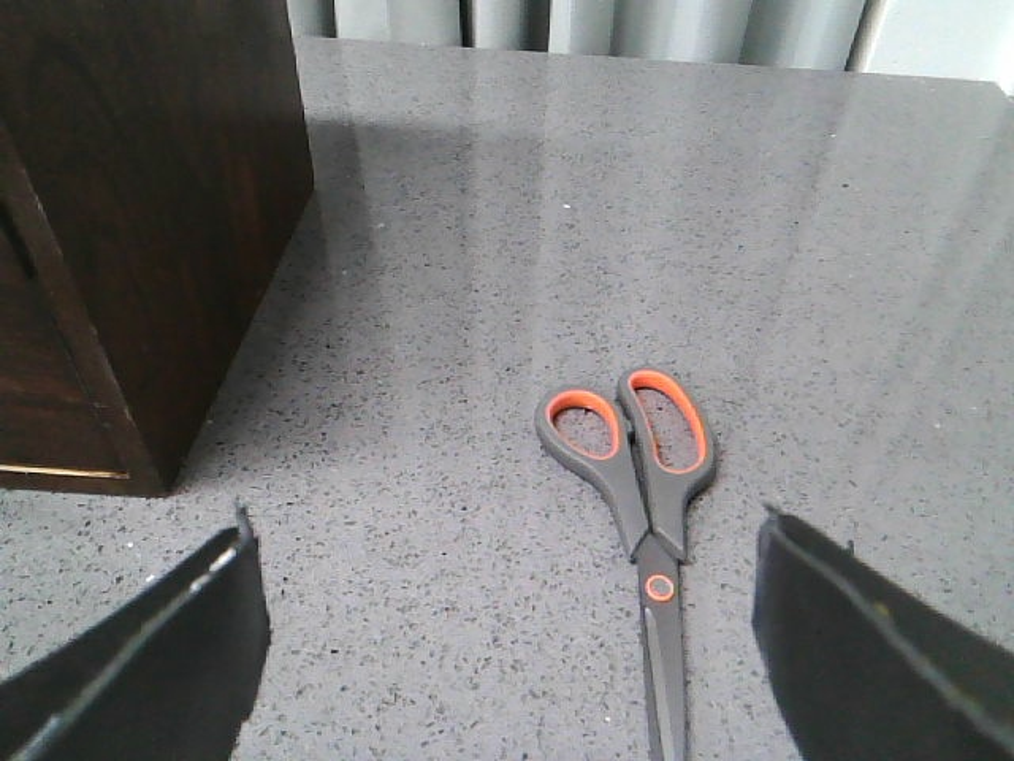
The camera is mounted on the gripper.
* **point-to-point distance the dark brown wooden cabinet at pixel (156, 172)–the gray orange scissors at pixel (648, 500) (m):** 0.231
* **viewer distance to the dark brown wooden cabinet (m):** 0.293
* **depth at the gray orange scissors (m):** 0.322
